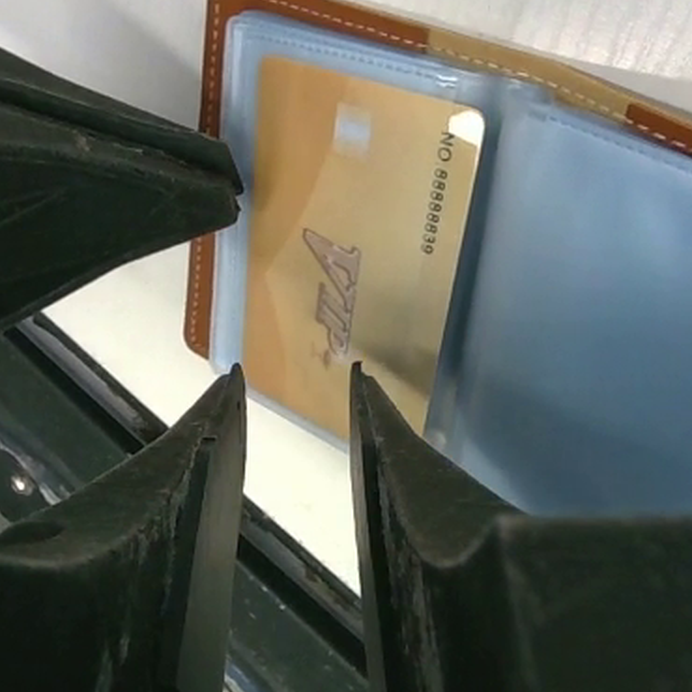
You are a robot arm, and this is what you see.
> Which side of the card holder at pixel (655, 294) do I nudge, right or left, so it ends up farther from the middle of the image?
left
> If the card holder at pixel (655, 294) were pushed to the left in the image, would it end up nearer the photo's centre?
yes
